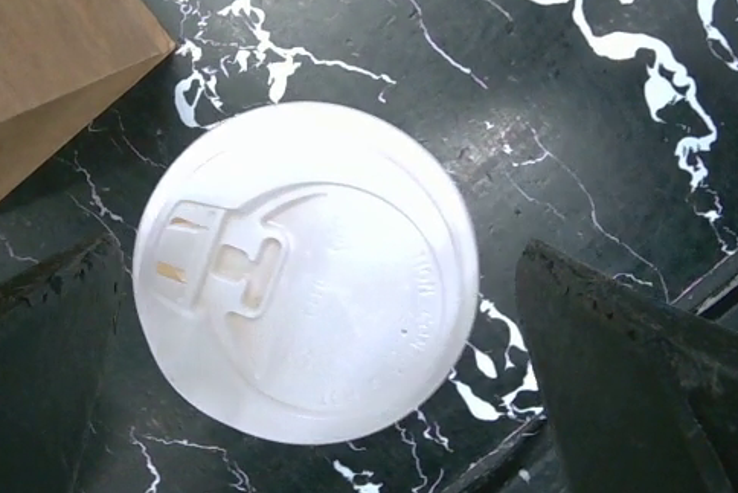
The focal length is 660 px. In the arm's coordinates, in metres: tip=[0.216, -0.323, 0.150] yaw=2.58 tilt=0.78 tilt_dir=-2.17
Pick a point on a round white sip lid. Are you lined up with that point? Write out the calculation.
Round white sip lid: at (305, 255)
Where the gripper would land if lowered vertically: (316, 238)
Offset right in the picture ≈ -0.003 m
Offset up in the picture ≈ -0.004 m
Picture right, in the arm's axes = (cos(yaw), sin(yaw)) = (cos(2.58), sin(2.58)) = (-0.846, 0.533)
Picture up, in the arm's axes = (-sin(yaw), cos(yaw)) = (-0.533, -0.846)
Move = offset right × picture right + offset up × picture up = -0.003 × (-0.846, 0.533) + (-0.004) × (-0.533, -0.846) = (0.005, 0.002) m
Goal = tip + move = (0.216, -0.323) + (0.005, 0.002) = (0.221, -0.321) m
Distance to move = √(0.005² + 0.002²) = 0.005 m
Lined up (within 0.02 m)? 0.005 < 0.02, so yes
